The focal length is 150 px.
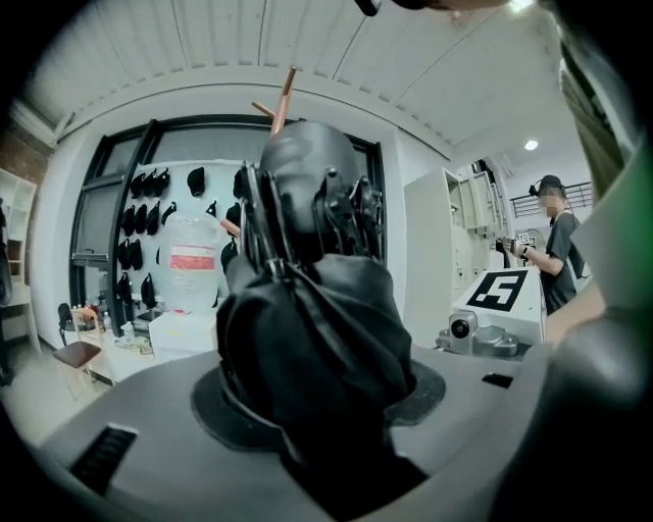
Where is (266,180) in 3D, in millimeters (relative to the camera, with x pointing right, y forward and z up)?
(-38, 91, 52)

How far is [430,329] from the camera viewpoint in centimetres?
96.5

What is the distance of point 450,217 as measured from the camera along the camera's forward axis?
2.839ft

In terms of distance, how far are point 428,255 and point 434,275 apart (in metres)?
0.163

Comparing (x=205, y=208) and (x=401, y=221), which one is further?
(x=401, y=221)

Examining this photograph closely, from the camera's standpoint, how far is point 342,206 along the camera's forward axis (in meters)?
0.097

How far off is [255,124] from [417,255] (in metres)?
2.007

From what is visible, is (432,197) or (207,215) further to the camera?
(432,197)

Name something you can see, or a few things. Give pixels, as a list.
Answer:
- umbrella [306,265]

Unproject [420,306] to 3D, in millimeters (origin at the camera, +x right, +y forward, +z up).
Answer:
(757, 1074, -362)

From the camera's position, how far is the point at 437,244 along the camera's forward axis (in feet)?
3.184

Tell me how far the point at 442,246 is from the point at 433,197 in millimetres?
387

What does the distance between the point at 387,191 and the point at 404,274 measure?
2.909 feet

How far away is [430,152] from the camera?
1531 millimetres

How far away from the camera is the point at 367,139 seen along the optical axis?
150.4 cm

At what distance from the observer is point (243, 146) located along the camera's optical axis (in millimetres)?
1221

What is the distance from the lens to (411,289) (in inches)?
46.41

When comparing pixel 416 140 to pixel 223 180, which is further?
pixel 416 140
